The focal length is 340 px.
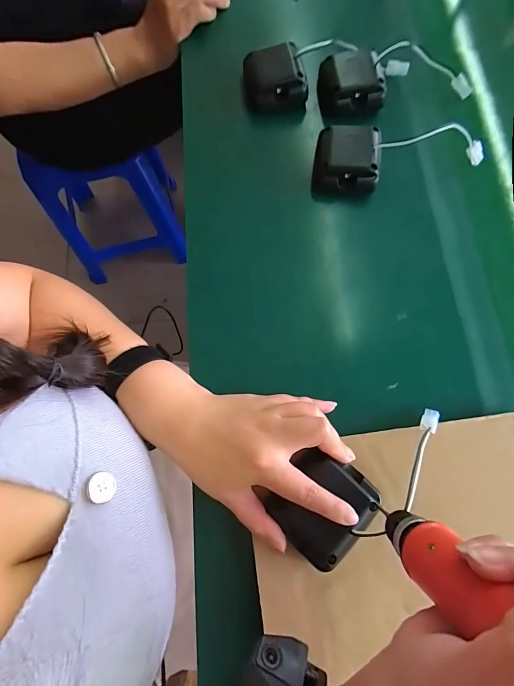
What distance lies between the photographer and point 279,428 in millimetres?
248

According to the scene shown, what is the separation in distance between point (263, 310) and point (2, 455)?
0.462 m

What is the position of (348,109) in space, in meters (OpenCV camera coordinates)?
(0.103, -0.264, 0.384)

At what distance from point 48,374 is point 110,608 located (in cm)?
13.7

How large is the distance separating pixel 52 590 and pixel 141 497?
64 mm

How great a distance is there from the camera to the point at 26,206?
146.5cm

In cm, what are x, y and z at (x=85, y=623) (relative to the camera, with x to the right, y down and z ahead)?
(-8.9, 14.5, 17.6)

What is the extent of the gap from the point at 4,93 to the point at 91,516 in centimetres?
55.6

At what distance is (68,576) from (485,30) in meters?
1.167

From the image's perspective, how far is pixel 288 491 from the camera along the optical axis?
233 millimetres

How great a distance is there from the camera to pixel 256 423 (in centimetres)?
24.8

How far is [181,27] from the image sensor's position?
1.368 ft

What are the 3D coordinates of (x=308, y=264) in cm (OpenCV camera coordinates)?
(8.6, -13.1, 56.5)

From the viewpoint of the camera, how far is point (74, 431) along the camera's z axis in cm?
21.1

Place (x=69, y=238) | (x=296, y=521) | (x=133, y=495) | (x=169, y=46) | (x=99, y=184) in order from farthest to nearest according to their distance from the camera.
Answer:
(x=99, y=184)
(x=69, y=238)
(x=169, y=46)
(x=296, y=521)
(x=133, y=495)

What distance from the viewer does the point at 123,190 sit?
1.129m

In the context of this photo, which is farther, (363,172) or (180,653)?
(180,653)

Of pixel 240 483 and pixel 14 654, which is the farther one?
pixel 240 483

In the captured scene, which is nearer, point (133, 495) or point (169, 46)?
point (133, 495)

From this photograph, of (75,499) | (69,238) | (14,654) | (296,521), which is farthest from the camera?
(69,238)

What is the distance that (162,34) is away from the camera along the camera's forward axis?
1.400ft

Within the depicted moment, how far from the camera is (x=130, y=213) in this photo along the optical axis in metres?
1.173

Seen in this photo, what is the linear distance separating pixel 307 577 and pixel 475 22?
3.545ft
